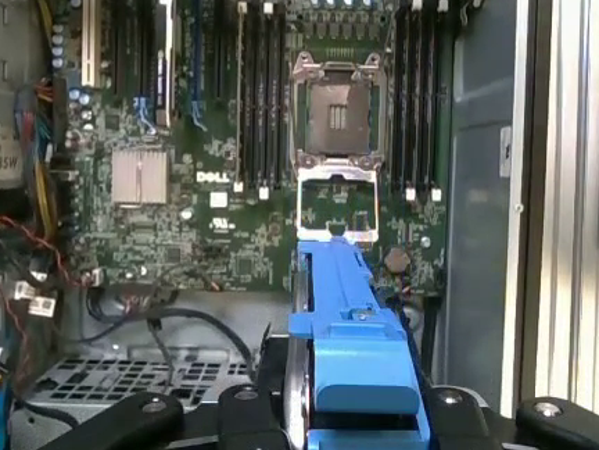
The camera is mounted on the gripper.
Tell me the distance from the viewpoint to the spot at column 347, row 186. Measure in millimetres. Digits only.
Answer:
449
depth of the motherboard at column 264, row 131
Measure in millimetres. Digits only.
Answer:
439
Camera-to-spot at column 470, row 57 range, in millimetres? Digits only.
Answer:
417
